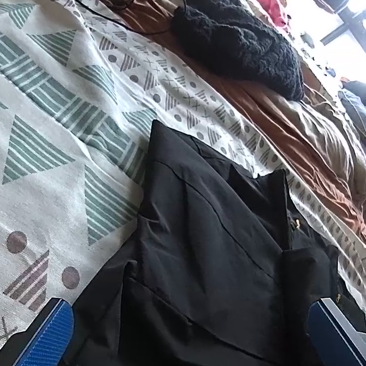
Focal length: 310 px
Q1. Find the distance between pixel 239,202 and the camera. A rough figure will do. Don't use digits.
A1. Fifteen inches.

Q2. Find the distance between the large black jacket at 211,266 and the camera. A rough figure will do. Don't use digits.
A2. Eleven inches.

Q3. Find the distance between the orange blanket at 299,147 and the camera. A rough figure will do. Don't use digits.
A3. Thirty inches.

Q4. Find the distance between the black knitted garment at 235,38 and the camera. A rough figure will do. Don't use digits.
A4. Twenty-four inches.

